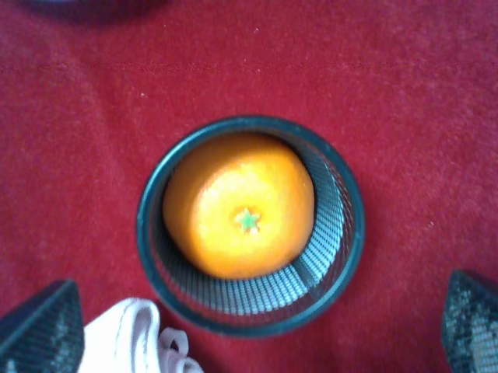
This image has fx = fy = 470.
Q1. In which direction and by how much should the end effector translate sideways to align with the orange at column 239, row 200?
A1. left 0.8 cm

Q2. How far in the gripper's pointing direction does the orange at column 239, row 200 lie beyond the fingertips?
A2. 9.2 cm

